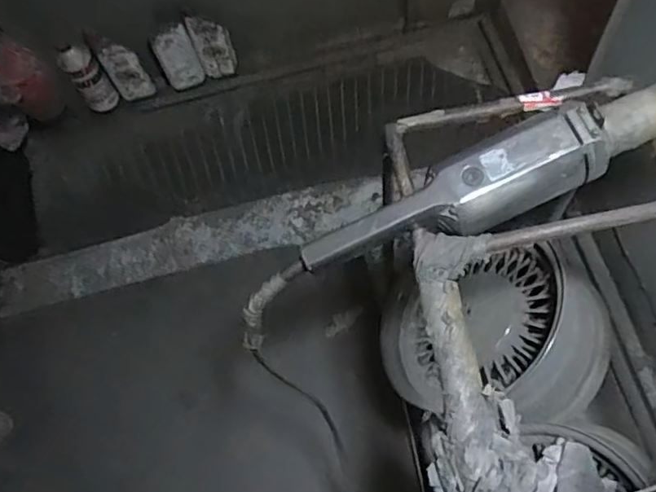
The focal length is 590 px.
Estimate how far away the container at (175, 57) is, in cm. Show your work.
Endpoints: (163, 27), (192, 88)
Physical size: about 17.7 cm
Size in pixels = sqrt((192 - 163)^2 + (88 - 27)^2) = 68 px
Distance = focal length * physical size / size in pixels = 590 * 17.7 / 68 = 153.6 cm
